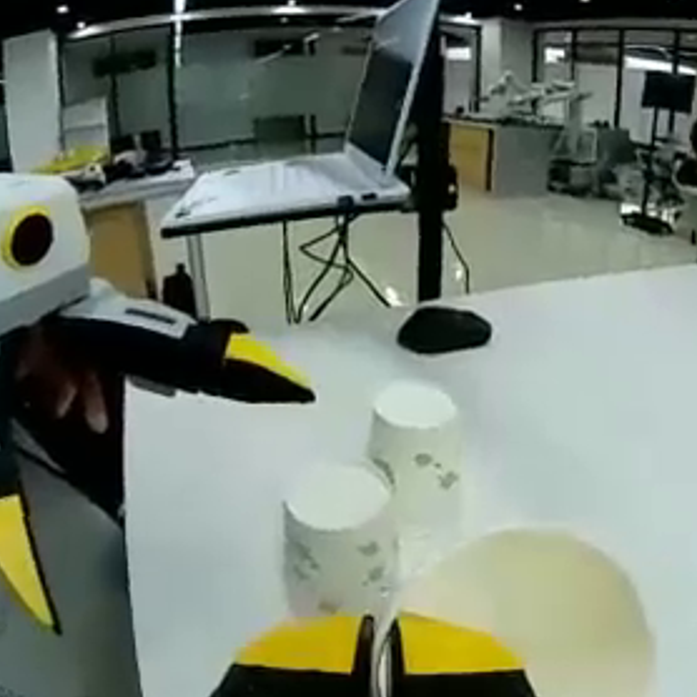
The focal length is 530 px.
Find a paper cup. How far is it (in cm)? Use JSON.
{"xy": [339, 542], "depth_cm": 23.8}
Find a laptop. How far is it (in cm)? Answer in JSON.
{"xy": [362, 171], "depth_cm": 63.7}
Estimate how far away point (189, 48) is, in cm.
494.8
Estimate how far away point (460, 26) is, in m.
5.198
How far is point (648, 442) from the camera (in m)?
0.418
